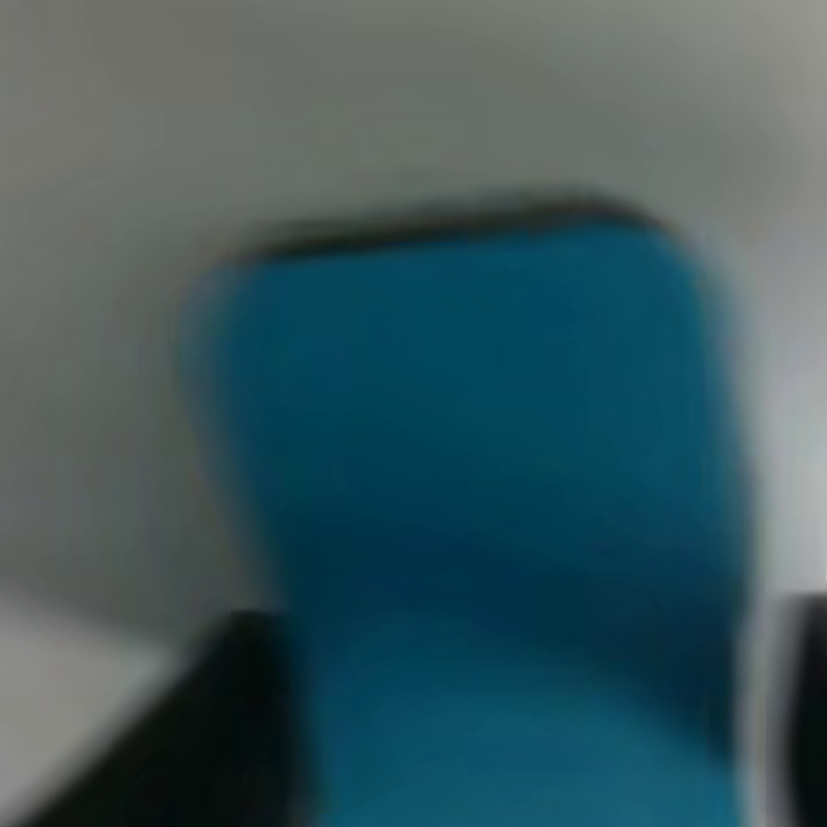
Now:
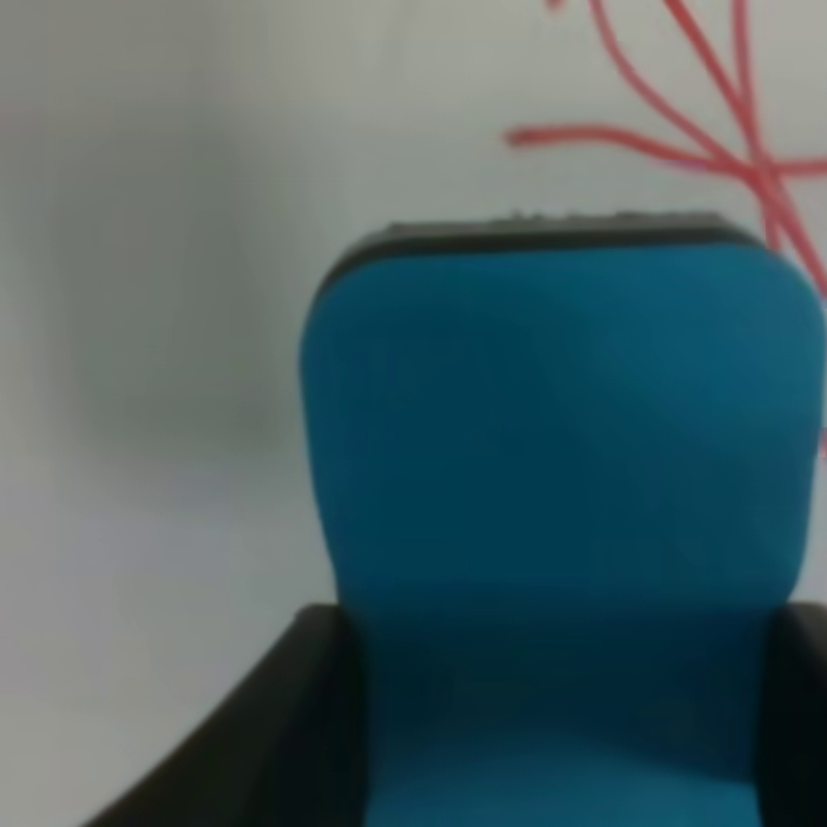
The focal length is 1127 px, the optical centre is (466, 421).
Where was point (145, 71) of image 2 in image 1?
out of view
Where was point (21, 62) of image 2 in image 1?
out of view
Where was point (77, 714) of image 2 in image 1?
out of view
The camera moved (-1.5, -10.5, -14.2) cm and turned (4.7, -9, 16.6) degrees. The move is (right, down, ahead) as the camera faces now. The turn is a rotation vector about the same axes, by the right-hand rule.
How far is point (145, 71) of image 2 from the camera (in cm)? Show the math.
Match in image 1: out of view, so can't triangulate
Depth by eye: about 15.8 cm
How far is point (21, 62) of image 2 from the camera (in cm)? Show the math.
Match in image 1: out of view, so can't triangulate
Depth by eye: about 15.8 cm
